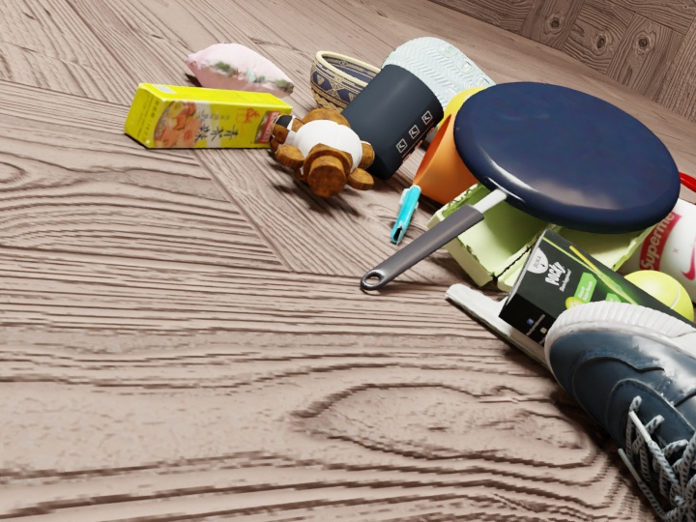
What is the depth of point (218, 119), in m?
0.682
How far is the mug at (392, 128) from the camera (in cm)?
80.9
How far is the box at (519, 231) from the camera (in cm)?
71.2
